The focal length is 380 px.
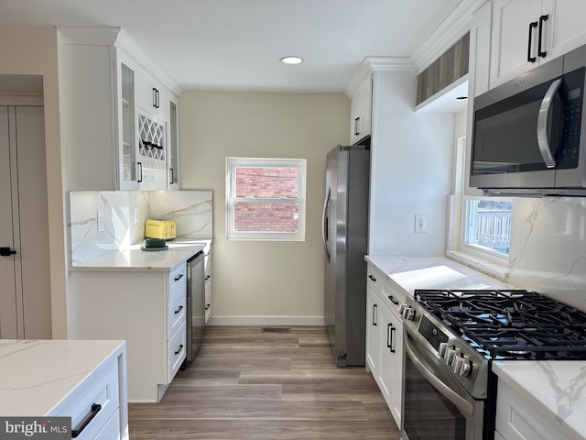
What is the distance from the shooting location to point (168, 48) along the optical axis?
270cm

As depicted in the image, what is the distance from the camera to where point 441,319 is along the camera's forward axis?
4.94ft

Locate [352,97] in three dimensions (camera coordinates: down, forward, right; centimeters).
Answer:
(-123, 384, 59)

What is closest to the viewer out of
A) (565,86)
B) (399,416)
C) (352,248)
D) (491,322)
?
(565,86)

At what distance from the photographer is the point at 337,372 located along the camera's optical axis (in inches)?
119

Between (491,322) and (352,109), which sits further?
(352,109)

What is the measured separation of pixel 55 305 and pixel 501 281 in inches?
108

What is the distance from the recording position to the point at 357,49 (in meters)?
2.68

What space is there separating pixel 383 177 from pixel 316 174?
3.78ft

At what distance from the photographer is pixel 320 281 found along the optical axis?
4.08 m

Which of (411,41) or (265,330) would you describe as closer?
(411,41)

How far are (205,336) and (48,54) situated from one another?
2669 millimetres

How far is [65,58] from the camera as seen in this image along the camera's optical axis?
2432 millimetres

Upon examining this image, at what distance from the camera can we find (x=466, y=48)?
2090mm

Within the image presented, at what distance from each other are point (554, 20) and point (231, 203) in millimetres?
3197

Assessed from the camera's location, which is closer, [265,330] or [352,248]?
[352,248]

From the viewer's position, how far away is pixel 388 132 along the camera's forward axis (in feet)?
9.63

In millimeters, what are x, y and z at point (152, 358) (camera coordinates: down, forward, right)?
(924, 2541, -936)

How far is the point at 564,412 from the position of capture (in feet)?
2.91

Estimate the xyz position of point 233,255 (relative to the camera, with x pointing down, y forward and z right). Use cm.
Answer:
(37, 402, -63)

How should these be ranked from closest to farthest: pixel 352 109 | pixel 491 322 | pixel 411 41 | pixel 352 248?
pixel 491 322 < pixel 411 41 < pixel 352 248 < pixel 352 109

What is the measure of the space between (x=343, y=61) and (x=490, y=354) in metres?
2.42

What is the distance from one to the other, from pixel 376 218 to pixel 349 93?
4.95 feet
